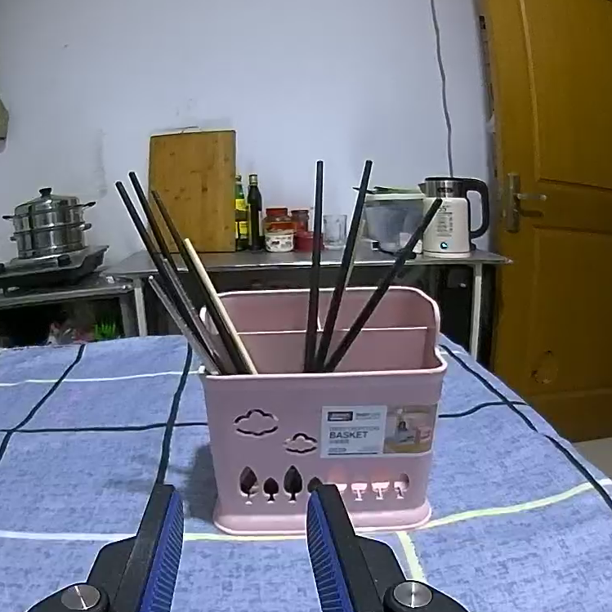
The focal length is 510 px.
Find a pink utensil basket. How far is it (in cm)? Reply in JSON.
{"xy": [355, 430], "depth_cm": 28.9}
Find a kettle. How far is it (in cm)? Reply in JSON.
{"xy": [450, 234], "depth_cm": 130.3}
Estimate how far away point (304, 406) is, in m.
0.286
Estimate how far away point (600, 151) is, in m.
1.268
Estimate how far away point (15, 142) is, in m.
1.633
